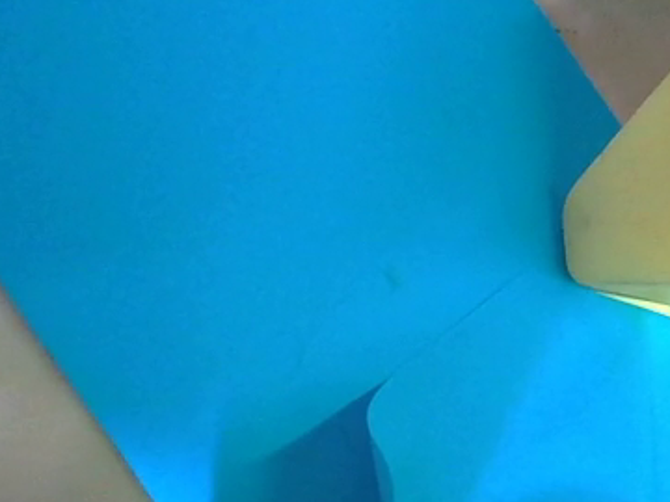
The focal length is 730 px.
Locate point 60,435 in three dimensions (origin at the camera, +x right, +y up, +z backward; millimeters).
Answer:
(-34, -23, -90)

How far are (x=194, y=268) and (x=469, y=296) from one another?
0.04 metres

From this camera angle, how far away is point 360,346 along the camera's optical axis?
0.334 feet

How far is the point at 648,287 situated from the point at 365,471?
4.5cm

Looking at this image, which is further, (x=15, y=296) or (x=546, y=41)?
(x=546, y=41)

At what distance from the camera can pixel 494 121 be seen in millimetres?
120

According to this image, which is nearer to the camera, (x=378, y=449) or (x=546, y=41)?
(x=378, y=449)

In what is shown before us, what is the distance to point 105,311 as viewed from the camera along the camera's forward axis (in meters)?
0.10

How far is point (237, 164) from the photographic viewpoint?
0.348 feet

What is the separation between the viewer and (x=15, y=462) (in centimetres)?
8.8

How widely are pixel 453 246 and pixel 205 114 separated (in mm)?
41

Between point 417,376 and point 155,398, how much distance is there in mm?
36

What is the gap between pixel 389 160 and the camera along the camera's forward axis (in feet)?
0.37

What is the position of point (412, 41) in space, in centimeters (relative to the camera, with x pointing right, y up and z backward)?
(1.3, 3.4, -12.1)

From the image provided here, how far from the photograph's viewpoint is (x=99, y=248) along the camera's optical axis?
3.86 inches

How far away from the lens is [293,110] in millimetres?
111

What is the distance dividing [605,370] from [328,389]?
0.147ft

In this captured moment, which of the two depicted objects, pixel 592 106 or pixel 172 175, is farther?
pixel 592 106

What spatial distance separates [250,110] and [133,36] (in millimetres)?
19

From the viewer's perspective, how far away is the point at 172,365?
9.5 centimetres

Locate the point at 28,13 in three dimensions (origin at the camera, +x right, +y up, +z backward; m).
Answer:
(-0.042, 0.032, -0.105)
